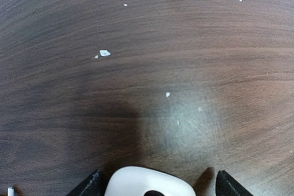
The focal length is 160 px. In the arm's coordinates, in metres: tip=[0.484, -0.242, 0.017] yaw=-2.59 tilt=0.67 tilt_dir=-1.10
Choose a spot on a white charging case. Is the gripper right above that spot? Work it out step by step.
White charging case: pixel (130, 185)
Going straight down, the gripper lands at: (160, 180)
Gap right in the picture ~ -0.018 m
Gap up in the picture ~ -0.002 m
Picture right, in the arm's axes = (cos(yaw), sin(yaw)) = (cos(-2.59), sin(-2.59)) = (-0.852, -0.524)
Picture up, in the arm's axes = (-sin(yaw), cos(yaw)) = (0.524, -0.852)
Move = gap right * picture right + gap up * picture up = -0.018 * (-0.852, -0.524) + (-0.002) * (0.524, -0.852) = (0.014, 0.011) m
Goal = tip + move = (0.484, -0.242) + (0.014, 0.011) = (0.498, -0.231) m
Length of the move = sqrt(0.014**2 + 0.011**2) = 0.018 m
Lined up (within 0.02 m)? 0.018 < 0.02, so yes
